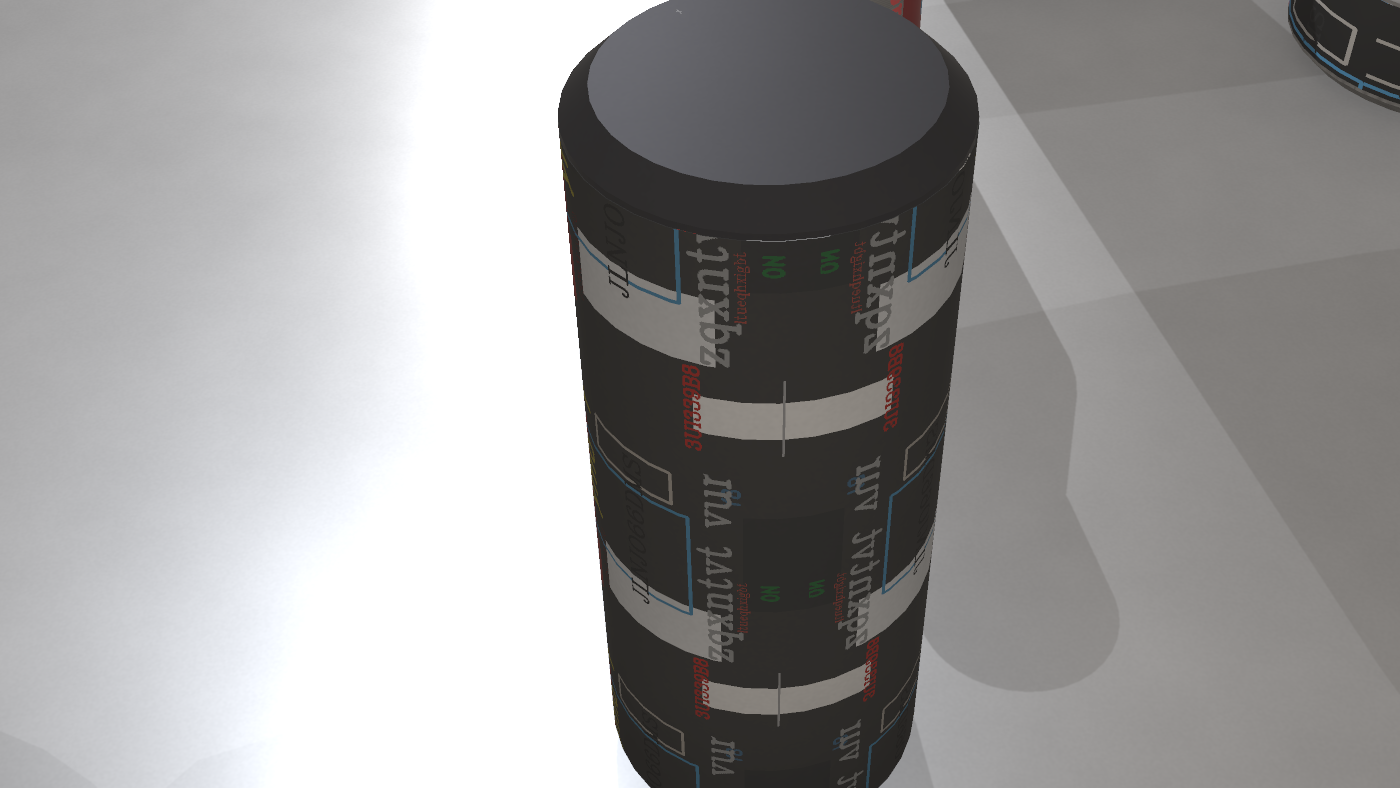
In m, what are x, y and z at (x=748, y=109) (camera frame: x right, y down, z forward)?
(0.006, -0.035, 0.207)

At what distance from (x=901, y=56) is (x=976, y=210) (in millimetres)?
199

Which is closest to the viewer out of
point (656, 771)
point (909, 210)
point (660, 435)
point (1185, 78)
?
point (909, 210)

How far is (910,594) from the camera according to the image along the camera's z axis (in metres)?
0.258

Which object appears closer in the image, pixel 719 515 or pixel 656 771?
pixel 719 515

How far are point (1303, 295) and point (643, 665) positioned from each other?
19.8cm

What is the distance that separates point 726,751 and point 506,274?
0.525 ft

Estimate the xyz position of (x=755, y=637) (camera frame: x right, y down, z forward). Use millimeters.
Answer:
(8, 35, 247)

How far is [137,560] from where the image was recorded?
0.334m

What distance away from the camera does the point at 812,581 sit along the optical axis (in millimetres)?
239

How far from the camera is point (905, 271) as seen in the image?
0.206 meters

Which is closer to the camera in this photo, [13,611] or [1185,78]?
[13,611]

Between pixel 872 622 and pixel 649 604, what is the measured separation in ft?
0.109

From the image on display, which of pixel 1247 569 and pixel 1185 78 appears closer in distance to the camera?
pixel 1247 569

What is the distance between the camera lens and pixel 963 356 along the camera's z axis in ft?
1.219

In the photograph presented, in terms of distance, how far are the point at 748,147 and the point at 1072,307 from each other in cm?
19.8

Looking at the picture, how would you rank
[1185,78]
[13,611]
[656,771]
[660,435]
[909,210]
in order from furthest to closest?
[1185,78] > [13,611] > [656,771] > [660,435] > [909,210]

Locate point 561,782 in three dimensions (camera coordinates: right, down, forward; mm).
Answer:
(-24, 67, 295)

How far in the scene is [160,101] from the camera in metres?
0.450

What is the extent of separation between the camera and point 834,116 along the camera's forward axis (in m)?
0.205

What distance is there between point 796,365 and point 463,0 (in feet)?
1.001

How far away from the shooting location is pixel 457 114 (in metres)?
0.443

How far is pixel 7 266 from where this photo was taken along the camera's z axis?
40.1cm
